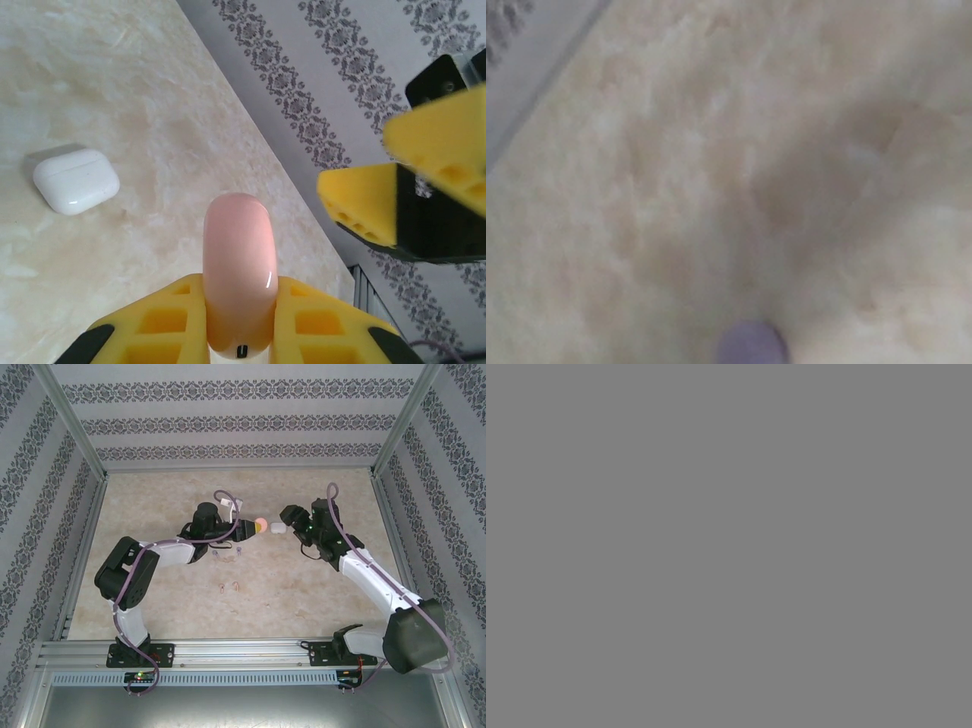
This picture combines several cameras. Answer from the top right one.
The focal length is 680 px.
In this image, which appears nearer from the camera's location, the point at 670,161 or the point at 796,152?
the point at 796,152

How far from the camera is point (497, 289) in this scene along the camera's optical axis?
743 millimetres

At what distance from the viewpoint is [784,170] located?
0.38m

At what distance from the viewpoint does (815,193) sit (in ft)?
1.18

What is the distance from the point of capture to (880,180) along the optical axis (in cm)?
32.3

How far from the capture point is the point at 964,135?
0.937 feet

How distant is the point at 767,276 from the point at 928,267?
113 mm

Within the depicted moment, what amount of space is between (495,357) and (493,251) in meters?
0.11

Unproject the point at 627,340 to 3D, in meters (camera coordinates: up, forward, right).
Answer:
(-0.118, 0.508, -0.074)

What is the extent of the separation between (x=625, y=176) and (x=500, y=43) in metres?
0.23

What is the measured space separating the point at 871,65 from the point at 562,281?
1.252 ft

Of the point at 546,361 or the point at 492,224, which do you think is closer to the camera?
the point at 546,361

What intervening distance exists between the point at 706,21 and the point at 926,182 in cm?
22.1

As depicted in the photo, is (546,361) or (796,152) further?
(546,361)

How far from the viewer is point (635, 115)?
528 millimetres

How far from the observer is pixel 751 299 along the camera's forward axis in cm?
39.5

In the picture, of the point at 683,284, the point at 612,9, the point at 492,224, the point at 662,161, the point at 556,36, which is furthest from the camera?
the point at 492,224

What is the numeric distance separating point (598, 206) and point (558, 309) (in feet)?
0.37

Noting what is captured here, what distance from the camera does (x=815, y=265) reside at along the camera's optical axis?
0.35m

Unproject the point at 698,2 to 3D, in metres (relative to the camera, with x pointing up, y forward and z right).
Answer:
(0.125, 0.471, -0.020)

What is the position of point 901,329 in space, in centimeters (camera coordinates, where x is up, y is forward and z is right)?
(-6.8, 30.4, 7.9)

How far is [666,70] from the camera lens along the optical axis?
1.633 feet

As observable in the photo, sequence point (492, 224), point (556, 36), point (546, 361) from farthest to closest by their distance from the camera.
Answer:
point (492, 224), point (556, 36), point (546, 361)
